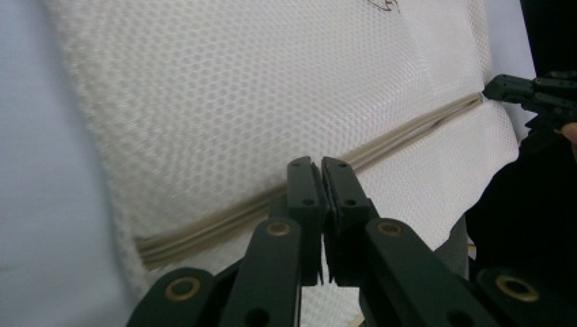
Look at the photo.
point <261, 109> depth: 147 millimeters
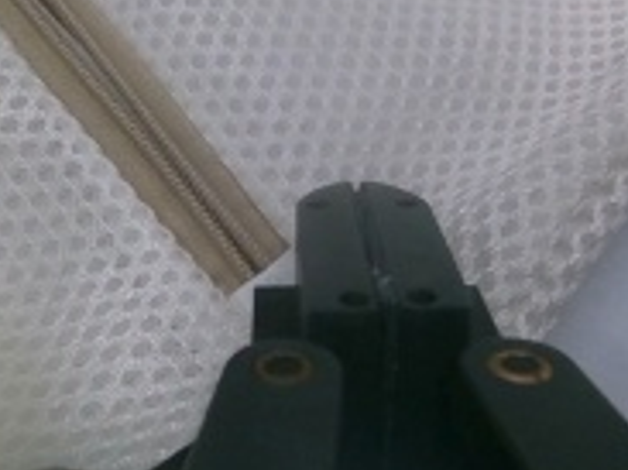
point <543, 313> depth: 97 millimeters
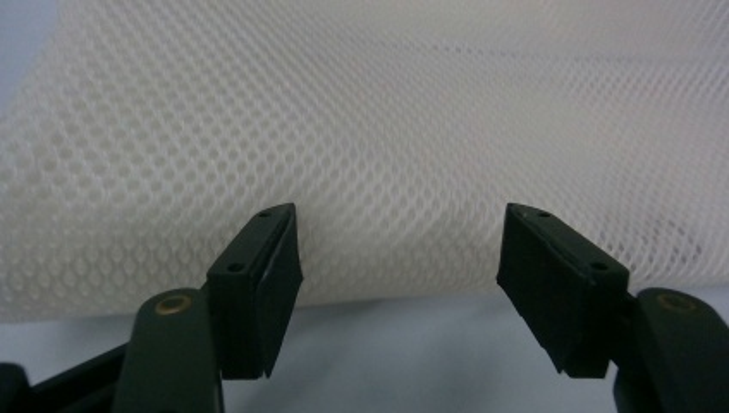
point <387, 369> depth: 143 millimeters
